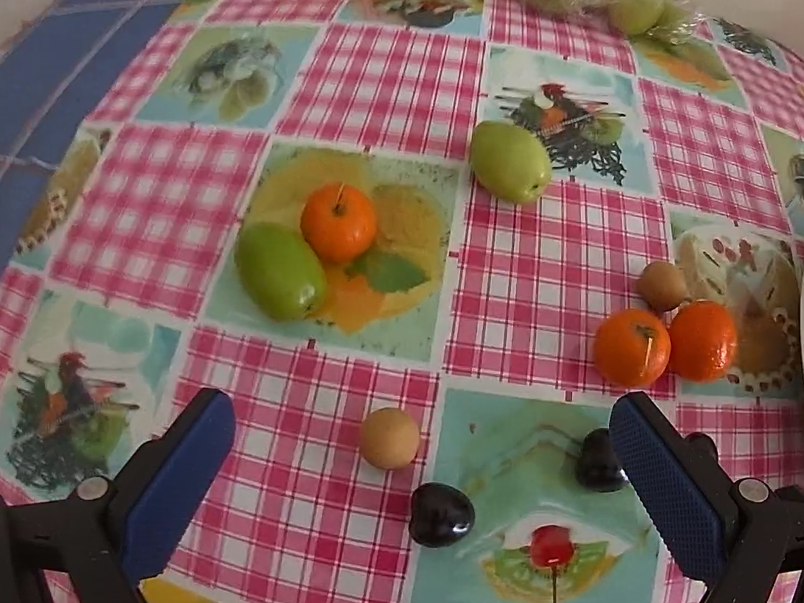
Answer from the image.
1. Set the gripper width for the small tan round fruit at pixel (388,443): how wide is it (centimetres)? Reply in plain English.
A grasp on the small tan round fruit at pixel (388,443) requires a jaw opening of about 2.4 centimetres.
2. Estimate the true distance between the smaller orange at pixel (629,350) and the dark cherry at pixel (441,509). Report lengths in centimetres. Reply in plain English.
distance from the smaller orange at pixel (629,350) to the dark cherry at pixel (441,509) is roughly 10.3 centimetres
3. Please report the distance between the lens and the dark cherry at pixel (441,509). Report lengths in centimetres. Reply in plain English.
The estimated depth of the dark cherry at pixel (441,509) from the camera is 15.5 centimetres.
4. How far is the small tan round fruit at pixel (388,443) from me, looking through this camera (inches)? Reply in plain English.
In this image, the depth of the small tan round fruit at pixel (388,443) is roughly 6.5 inches.
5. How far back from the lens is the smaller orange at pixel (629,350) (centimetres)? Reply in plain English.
The smaller orange at pixel (629,350) lies at roughly 17.9 centimetres from the camera.
